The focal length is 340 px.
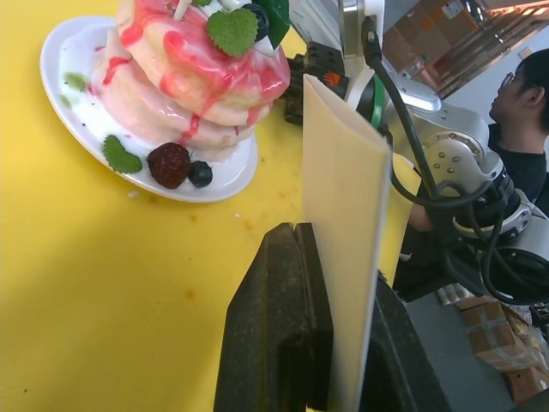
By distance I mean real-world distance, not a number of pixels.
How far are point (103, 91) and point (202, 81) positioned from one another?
1.89 inches

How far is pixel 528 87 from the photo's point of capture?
32.13 inches

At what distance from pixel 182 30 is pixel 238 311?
0.100m

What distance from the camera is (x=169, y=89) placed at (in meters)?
0.127

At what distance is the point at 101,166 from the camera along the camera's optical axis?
0.458 feet

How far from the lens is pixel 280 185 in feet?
0.710

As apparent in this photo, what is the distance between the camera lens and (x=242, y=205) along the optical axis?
18.4cm

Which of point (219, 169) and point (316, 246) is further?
point (219, 169)

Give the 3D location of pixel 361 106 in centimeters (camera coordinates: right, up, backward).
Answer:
(6.8, 7.8, -26.6)

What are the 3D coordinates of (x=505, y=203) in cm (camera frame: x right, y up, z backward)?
(18.9, 0.2, -27.4)

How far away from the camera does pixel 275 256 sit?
0.228 ft

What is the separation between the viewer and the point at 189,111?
13.8cm

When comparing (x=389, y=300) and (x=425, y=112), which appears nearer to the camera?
(x=389, y=300)

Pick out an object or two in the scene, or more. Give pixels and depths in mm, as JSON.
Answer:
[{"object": "person", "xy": [523, 102], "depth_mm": 826}]

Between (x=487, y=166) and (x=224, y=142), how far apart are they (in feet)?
0.717

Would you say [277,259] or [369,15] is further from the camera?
[369,15]

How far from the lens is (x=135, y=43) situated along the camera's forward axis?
12.3 cm

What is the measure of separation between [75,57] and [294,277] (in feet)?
0.469
